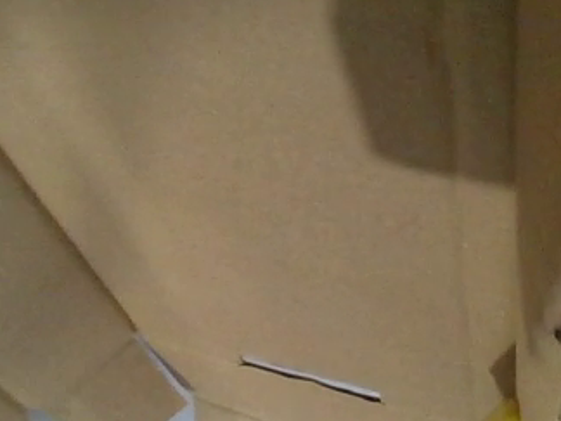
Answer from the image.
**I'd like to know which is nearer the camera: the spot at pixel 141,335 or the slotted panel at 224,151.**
the slotted panel at 224,151

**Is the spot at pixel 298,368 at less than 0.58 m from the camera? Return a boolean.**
true

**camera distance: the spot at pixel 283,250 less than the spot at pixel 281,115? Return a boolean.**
false

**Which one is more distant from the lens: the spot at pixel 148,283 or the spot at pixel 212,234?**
the spot at pixel 148,283

